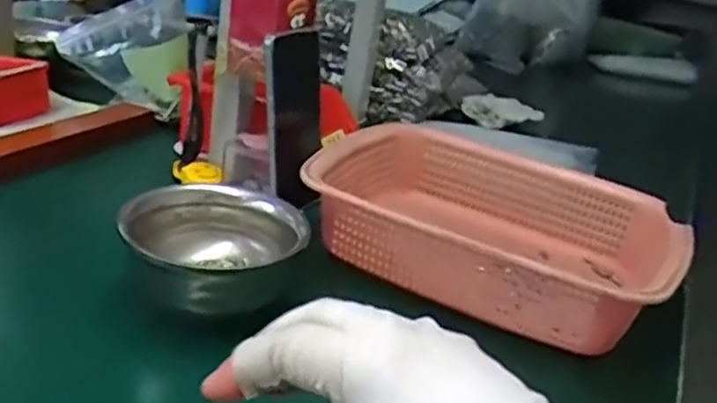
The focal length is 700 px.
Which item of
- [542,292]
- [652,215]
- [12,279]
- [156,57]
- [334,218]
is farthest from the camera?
[156,57]

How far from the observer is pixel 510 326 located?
0.516 metres

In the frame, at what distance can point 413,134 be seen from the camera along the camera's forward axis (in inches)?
27.54

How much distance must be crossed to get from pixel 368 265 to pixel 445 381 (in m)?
0.323

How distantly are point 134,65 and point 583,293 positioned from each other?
594 mm

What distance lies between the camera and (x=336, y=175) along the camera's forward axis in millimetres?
615

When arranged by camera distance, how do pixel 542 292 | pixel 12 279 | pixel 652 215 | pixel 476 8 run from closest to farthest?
pixel 542 292 → pixel 652 215 → pixel 12 279 → pixel 476 8

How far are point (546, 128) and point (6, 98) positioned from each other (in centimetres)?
107.3

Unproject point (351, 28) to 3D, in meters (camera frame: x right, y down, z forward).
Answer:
(-0.010, -0.224, 0.910)

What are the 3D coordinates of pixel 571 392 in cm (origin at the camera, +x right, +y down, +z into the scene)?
(16.2, 14.6, 53.6)

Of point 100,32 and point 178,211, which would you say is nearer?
point 178,211

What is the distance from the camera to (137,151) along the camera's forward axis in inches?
30.72

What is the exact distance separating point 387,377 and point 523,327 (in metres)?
0.307

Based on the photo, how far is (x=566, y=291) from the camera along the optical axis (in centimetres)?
47.7

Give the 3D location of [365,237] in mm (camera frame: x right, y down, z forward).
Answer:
(6, 27, 537)

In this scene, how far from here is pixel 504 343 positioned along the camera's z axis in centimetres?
52.8

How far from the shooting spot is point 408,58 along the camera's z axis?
0.904 m

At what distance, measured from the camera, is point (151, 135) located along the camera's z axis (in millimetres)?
782

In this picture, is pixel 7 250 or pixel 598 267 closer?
pixel 598 267

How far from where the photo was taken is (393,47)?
0.909 metres

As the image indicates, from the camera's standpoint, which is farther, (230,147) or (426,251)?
(230,147)

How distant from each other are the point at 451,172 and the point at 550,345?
231 millimetres

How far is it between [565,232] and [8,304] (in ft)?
1.864
